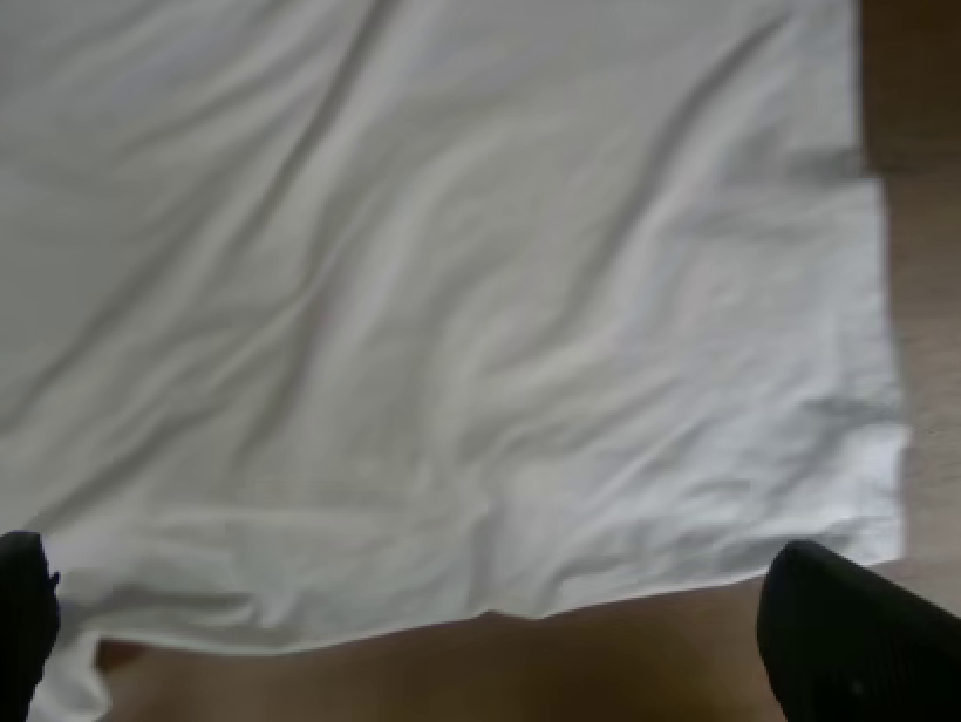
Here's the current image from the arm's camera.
### left or right of the gripper, the white cloth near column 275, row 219?
left

### How far should I advance the hand so its fingertips are level with the white cloth? Answer in centimetres. A rough figure will do. Just the number.
27

